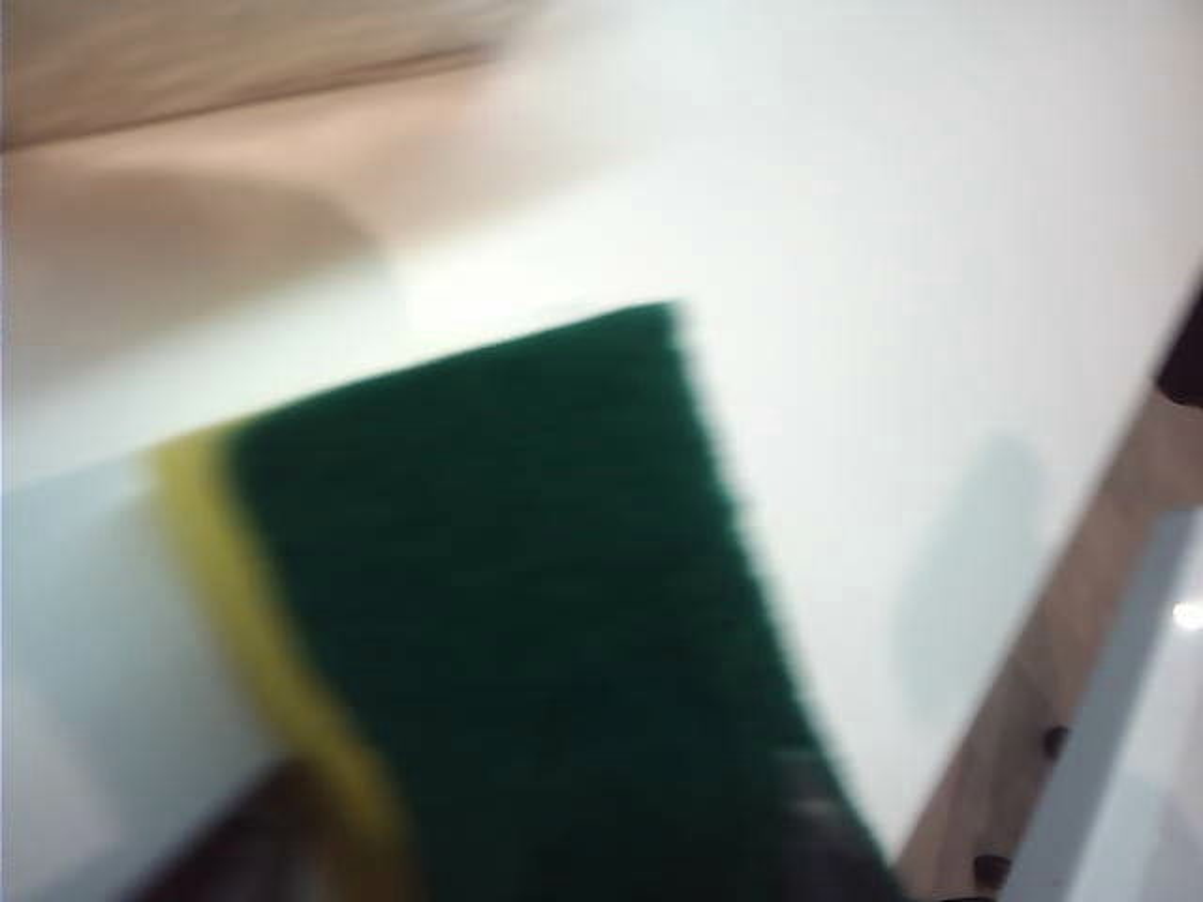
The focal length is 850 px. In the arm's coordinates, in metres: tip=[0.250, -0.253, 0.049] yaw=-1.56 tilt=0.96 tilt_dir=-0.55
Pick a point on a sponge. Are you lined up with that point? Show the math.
Sponge: pixel (527, 621)
Spot straight below the gripper: (534, 795)
Error right in the picture ≈ -0.004 m
Error up in the picture ≈ 0.018 m
Picture right, in the arm's axes = (cos(yaw), sin(yaw)) = (cos(-1.56), sin(-1.56)) = (0.011, -1.000)
Picture up, in the arm's axes = (-sin(yaw), cos(yaw)) = (1.000, 0.011)
Move = error right × picture right + error up × picture up = -0.004 × (0.011, -1.000) + 0.018 × (1.000, 0.011) = (0.018, 0.004) m
New position = tip + move = (0.250, -0.253) + (0.018, 0.004) = (0.268, -0.249) m
Distance to move = √(0.018² + 0.004²) = 0.018 m
Lined up (within 0.02 m)? 0.018 < 0.02, so yes
